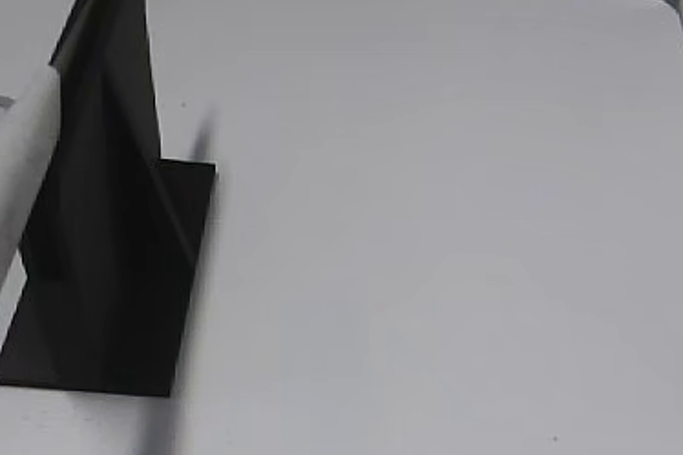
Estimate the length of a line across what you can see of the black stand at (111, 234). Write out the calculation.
Actual size ≈ 16.6 cm
Opposite edges: (82, 389), (147, 48)
Apparent size = √((147 − 82)² + (389 − 48)²) = 347 px
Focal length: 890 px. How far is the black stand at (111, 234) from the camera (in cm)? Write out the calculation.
Distance = focal length × actual size ÷ apparent size = 890 × 16.6 ÷ 347 = 42.6 cm
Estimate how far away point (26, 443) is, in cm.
38.6
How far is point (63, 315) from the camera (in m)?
0.365
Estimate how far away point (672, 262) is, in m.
0.492
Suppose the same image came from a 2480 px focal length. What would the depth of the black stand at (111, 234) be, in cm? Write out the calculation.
Distance = focal length × actual size ÷ apparent size = 2480 × 16.6 ÷ 347 = 118.6 cm
